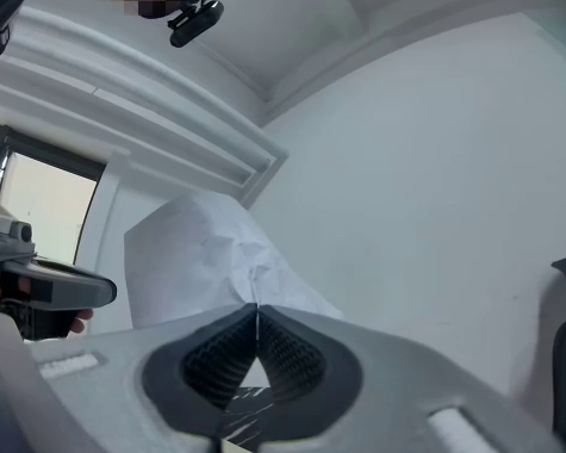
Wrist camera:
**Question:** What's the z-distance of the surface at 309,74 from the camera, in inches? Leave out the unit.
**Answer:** 58.3

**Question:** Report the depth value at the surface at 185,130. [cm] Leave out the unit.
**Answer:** 103.1

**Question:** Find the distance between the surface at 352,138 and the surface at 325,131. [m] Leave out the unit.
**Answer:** 0.222

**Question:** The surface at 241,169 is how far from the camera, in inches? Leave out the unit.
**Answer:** 58.5

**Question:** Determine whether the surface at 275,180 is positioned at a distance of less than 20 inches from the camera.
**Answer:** no

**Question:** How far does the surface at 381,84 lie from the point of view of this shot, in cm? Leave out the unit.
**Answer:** 91.3

